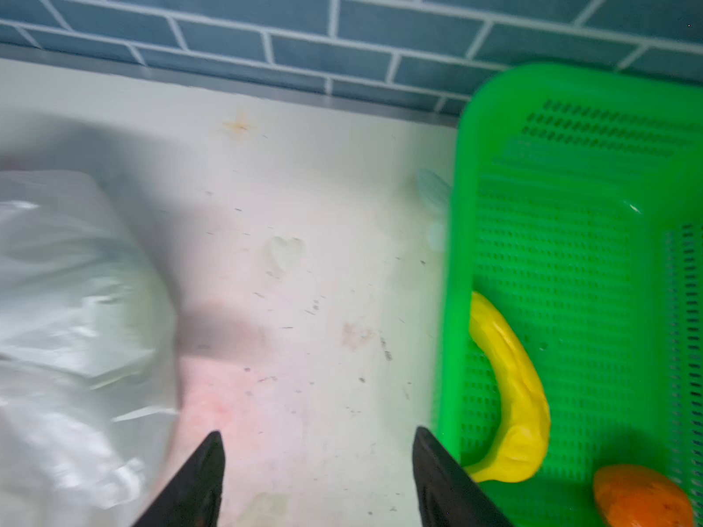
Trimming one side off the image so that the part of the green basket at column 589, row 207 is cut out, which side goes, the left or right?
Right.
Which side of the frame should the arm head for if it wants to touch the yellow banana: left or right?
Right.
